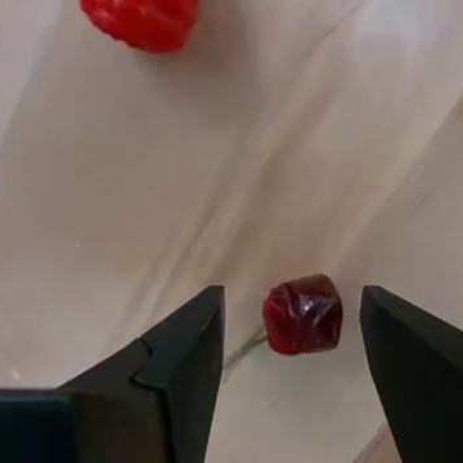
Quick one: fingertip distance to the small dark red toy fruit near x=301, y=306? The gap is 4 mm.
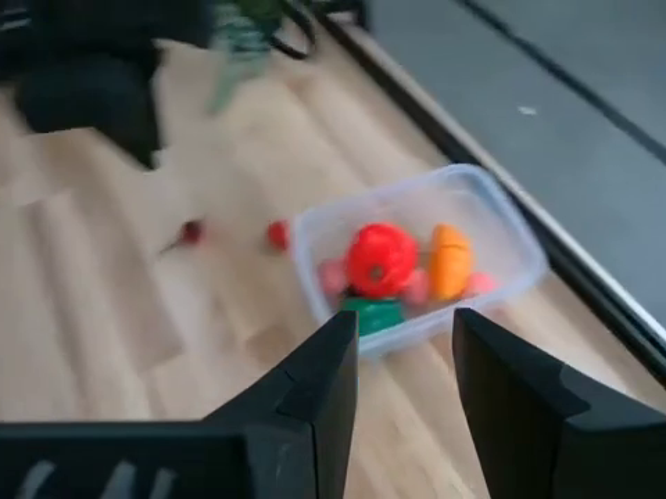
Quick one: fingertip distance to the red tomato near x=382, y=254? The gap is 244 mm.
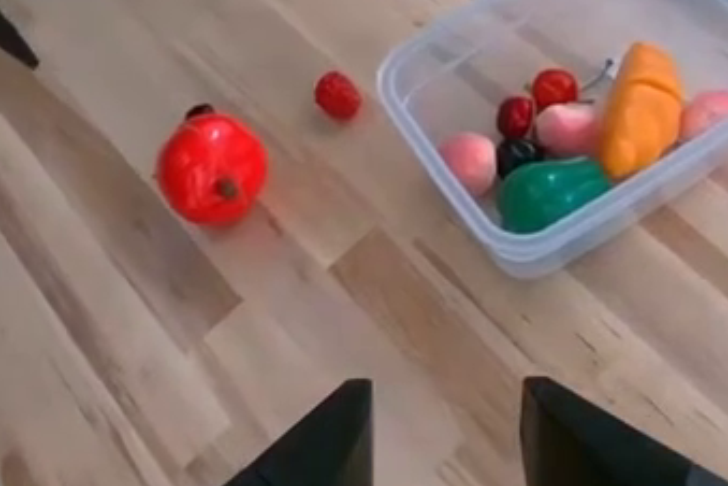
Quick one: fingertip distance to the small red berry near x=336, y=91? The gap is 324 mm.
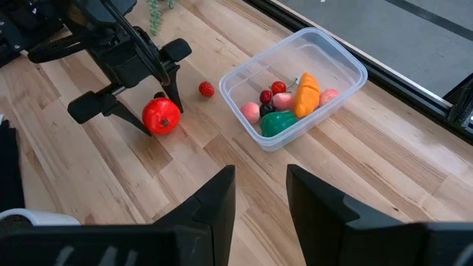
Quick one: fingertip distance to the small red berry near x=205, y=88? The gap is 324 mm.
